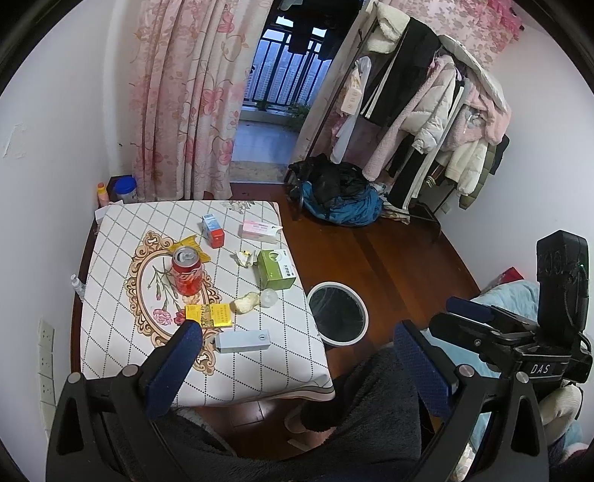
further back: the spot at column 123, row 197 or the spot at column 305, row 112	the spot at column 305, row 112
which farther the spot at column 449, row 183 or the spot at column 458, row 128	the spot at column 449, row 183
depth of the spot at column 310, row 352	0.482 metres
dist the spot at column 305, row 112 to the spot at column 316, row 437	2.976 metres
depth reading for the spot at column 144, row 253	0.508 metres
